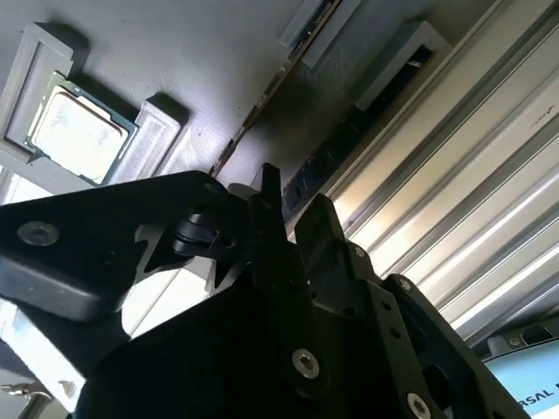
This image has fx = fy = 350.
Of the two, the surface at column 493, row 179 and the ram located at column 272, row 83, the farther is the surface at column 493, row 179.
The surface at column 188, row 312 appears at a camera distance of 7.4 cm.
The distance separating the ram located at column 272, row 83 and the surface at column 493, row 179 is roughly 12.0 cm.
